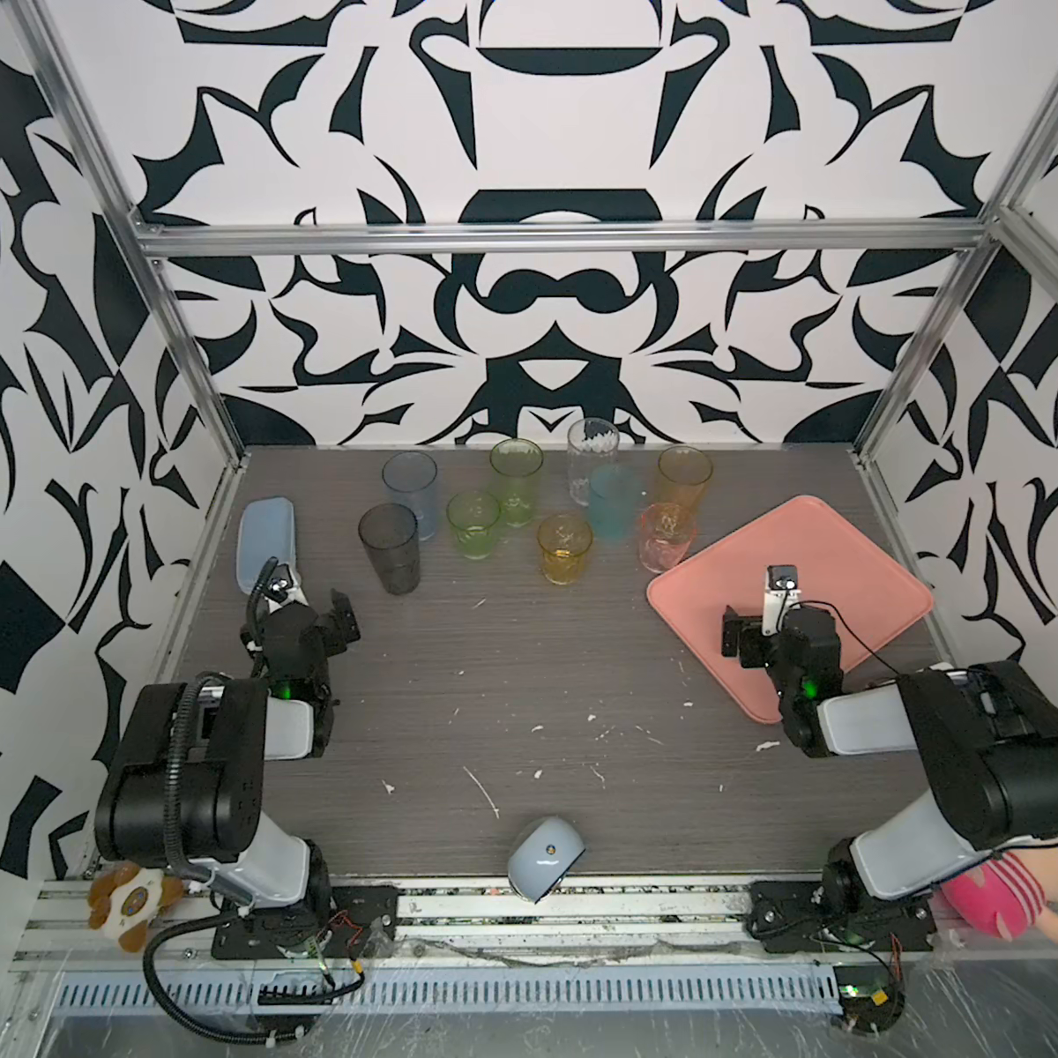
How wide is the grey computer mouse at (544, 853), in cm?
6.6
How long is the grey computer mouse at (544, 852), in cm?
9.5
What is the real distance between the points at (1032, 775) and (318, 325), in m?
1.048
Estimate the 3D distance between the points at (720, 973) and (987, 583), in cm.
66.1
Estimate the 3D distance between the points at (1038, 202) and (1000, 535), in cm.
45.1
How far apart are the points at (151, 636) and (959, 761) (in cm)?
104.2
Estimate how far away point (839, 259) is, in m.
1.014
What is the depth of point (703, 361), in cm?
116.7
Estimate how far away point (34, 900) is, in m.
0.772
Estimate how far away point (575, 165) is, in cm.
89.7
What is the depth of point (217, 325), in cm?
108.1
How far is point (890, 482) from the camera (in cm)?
124.5
